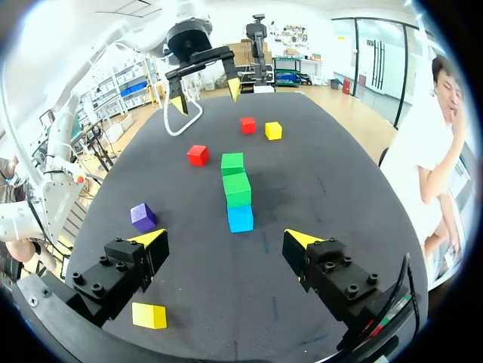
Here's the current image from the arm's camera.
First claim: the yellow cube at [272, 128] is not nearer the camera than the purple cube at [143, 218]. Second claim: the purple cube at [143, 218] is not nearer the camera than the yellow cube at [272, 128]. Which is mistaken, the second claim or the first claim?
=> The second claim
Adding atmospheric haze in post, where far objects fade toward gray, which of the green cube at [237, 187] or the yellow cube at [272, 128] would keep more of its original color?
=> The green cube
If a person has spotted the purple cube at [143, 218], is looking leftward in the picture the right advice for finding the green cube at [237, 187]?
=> No
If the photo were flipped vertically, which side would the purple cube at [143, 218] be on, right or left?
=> Left
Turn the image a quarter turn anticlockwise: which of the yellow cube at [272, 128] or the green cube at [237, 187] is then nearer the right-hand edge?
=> The green cube
